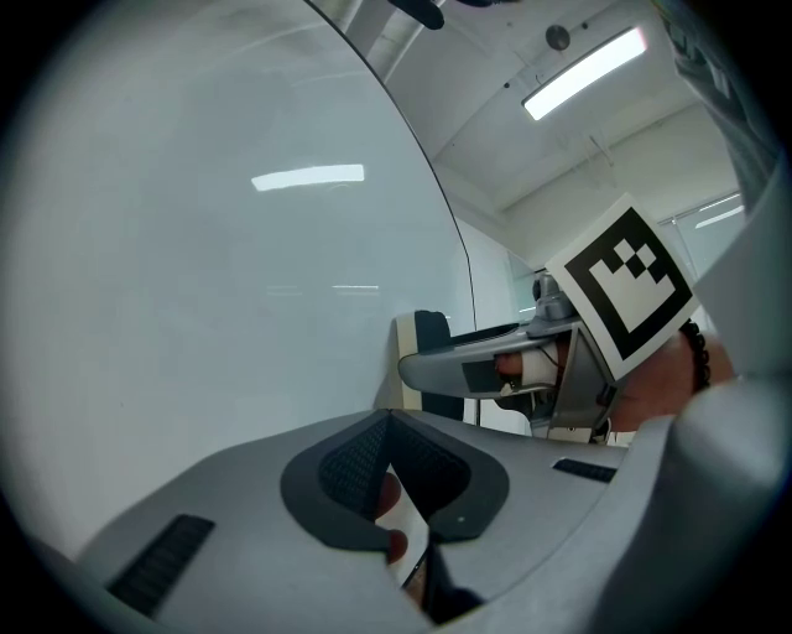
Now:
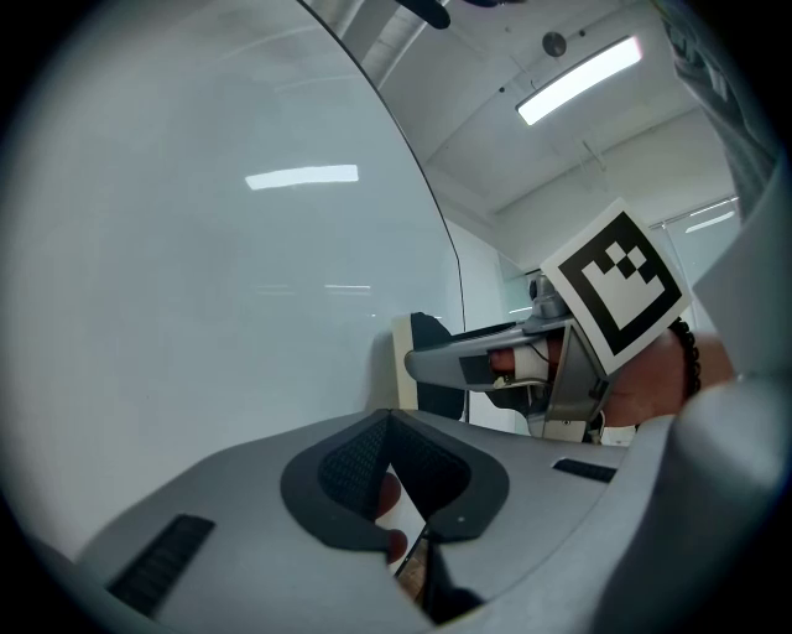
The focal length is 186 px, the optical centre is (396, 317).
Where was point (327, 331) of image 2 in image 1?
[335, 332]
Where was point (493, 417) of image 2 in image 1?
[501, 422]
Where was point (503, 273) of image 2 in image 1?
[512, 271]
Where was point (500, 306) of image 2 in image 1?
[510, 305]
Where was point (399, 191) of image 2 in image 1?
[407, 189]
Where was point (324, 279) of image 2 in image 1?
[332, 279]
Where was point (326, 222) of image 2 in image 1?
[333, 221]
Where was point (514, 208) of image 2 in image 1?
[523, 206]
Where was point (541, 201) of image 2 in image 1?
[550, 198]
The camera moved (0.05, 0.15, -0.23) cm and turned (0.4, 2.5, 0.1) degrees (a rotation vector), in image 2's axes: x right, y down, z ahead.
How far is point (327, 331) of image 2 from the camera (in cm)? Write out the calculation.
Same point in image 1: (335, 332)
Lens distortion: small
Without the rotation = (335, 332) rotated by (-0.4, -2.5, -0.1) degrees = (326, 334)
Disparity in y = 334 − 331 = 3 px, too small to triangulate
Estimated depth ≈ 12.3 cm
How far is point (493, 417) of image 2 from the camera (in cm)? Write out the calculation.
Same point in image 1: (501, 422)
Lens distortion: too large to triangulate
Estimated depth ≈ 129.3 cm
